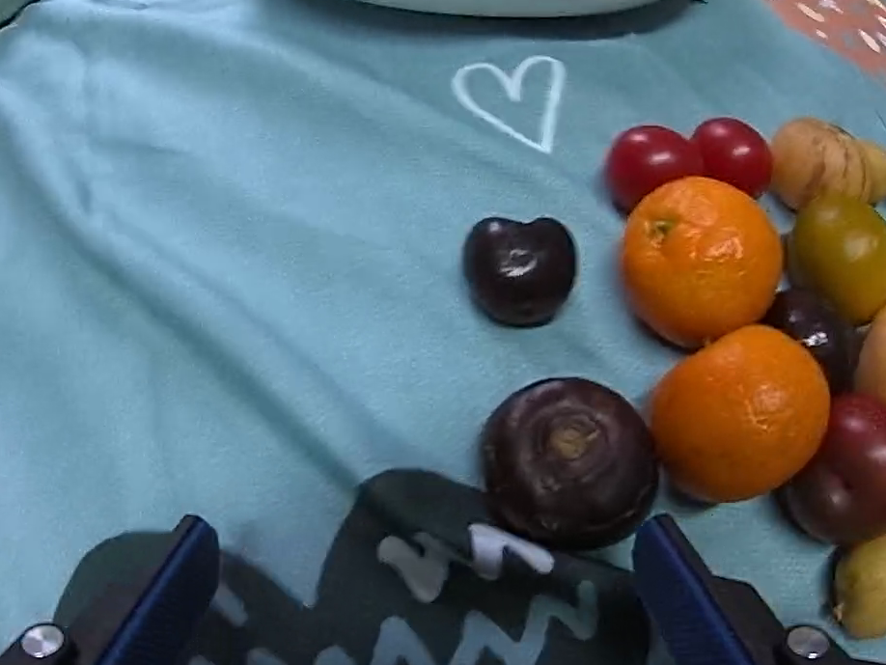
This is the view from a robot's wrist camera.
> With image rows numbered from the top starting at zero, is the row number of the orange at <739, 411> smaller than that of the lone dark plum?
no
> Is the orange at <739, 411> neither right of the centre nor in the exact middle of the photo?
no
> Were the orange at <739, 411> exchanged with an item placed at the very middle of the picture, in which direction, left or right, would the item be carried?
right
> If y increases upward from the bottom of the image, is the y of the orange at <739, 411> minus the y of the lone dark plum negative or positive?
negative
